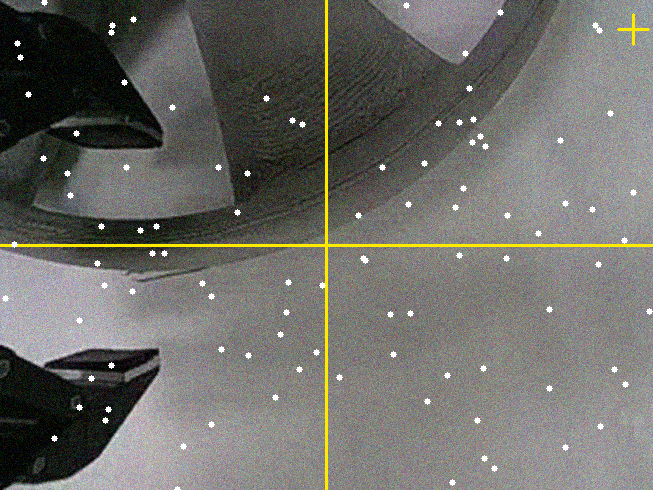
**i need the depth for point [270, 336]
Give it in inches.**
I'd say 6.9 inches.

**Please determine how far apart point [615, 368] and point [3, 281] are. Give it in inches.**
About 9.8 inches.

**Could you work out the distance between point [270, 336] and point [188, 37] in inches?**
I get 5.0 inches.

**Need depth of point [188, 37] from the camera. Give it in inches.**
Maybe 7.2 inches.

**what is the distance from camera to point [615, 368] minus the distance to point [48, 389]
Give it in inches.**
2.3 inches more distance.

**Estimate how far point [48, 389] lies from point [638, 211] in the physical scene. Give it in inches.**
It comes to 7.9 inches.

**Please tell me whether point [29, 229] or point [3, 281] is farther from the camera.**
Point [3, 281], by depth.

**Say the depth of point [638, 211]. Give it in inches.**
I'd estimate 6.5 inches.

